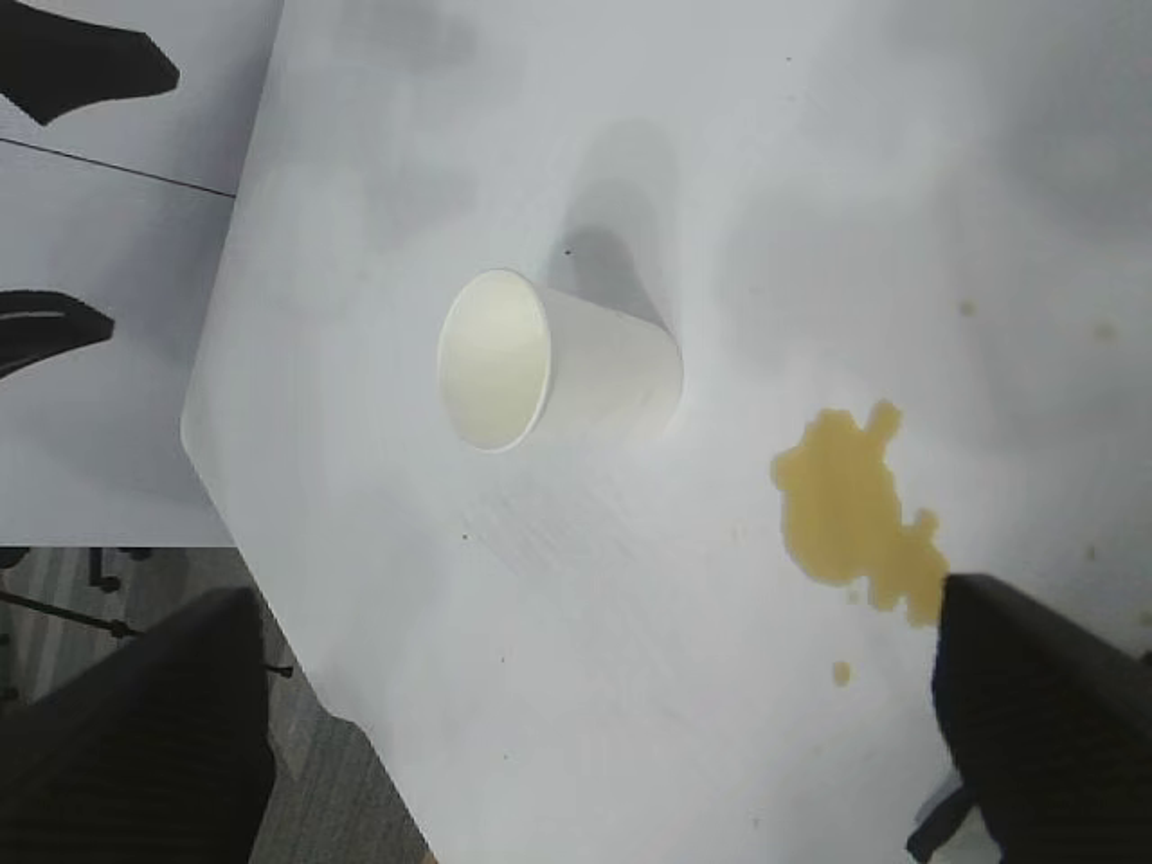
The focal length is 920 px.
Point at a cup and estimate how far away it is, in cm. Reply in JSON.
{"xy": [549, 382], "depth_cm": 31.2}
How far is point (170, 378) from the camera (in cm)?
85.2
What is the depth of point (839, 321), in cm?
32.2
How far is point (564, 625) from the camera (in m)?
0.410
